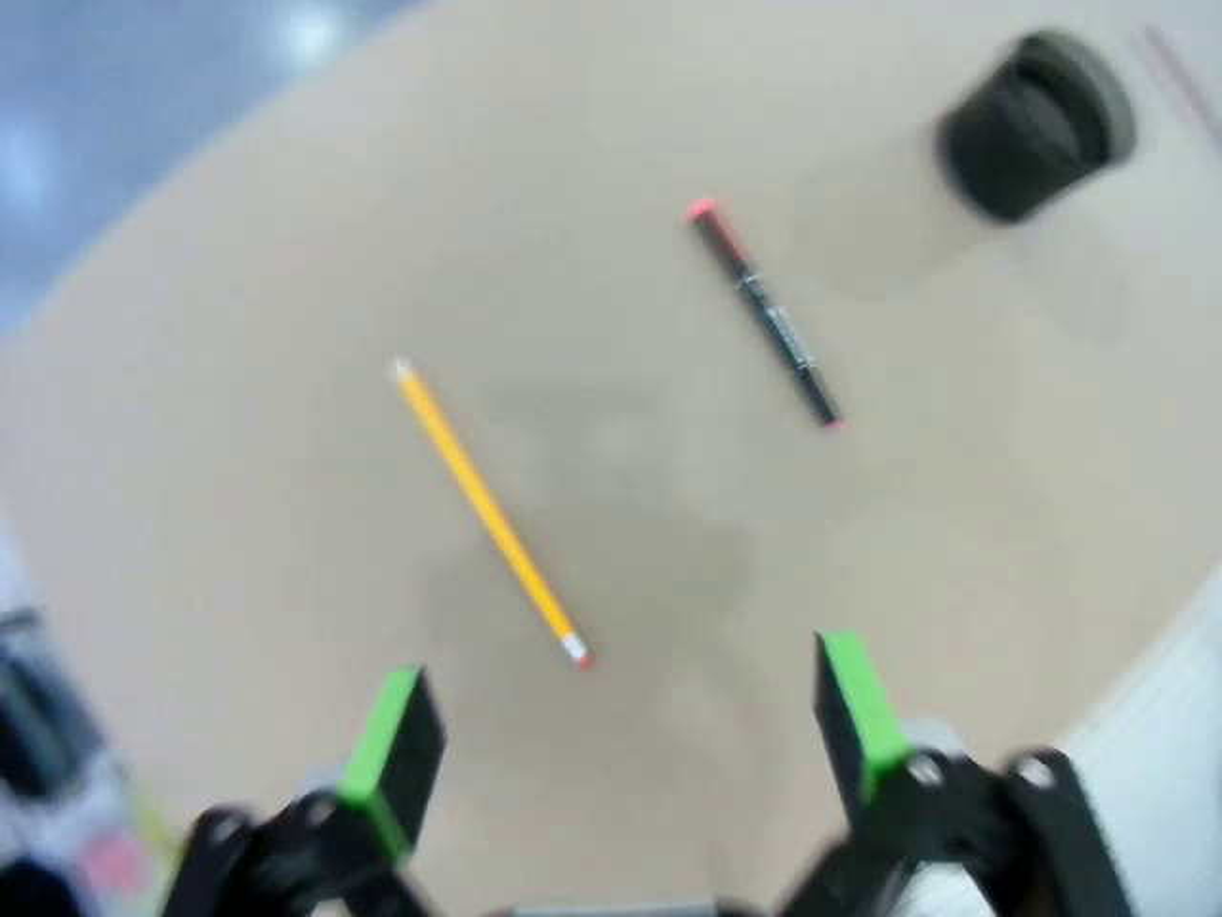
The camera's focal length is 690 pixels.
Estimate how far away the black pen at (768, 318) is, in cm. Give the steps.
Actual size ≈ 13.7 cm
Endpoints: (697, 203), (836, 427)
Size in the image = sqrt((836 - 697)^2 + (427 - 203)^2) = 264 px
Distance from the camera = focal length * actual size / size in the image = 690 * 13.7 / 264 = 35.8 cm
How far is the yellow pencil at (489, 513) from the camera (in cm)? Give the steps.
Actual size ≈ 18.7 cm
Endpoints: (395, 360), (584, 667)
Size in the image = sqrt((584 - 395)^2 + (667 - 360)^2) = 361 px
Distance from the camera = focal length * actual size / size in the image = 690 * 18.7 / 361 = 35.7 cm
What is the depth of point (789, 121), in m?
0.352
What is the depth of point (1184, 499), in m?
0.352
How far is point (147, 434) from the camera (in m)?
0.347
